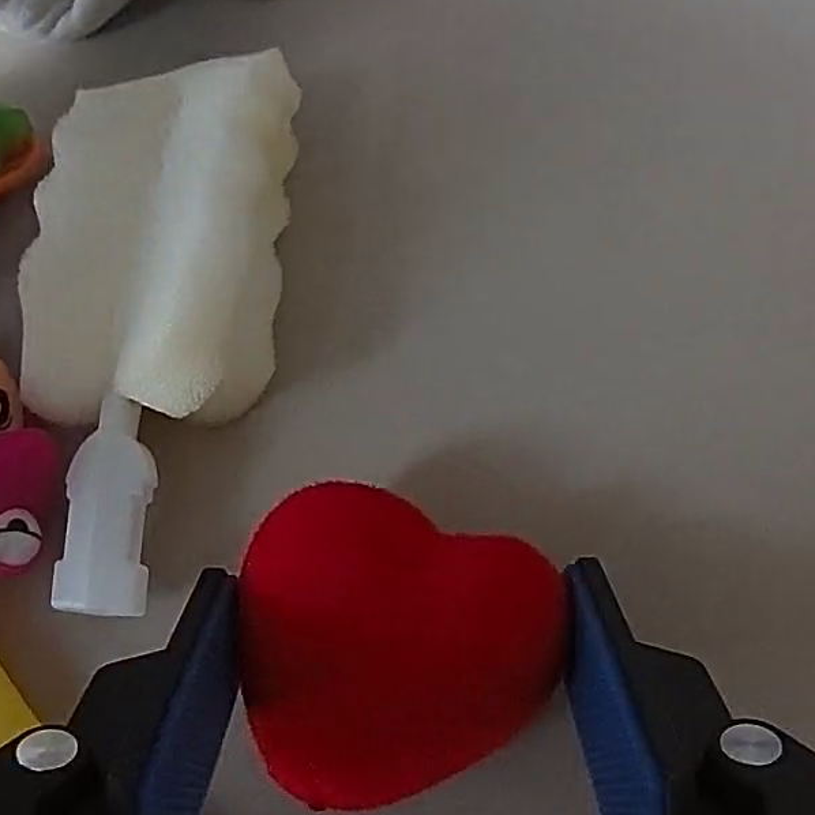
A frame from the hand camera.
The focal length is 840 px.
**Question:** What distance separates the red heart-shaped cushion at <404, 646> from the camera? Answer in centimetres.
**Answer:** Depth: 10.5 centimetres.

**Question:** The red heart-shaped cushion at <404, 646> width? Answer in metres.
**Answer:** roughly 0.045 metres

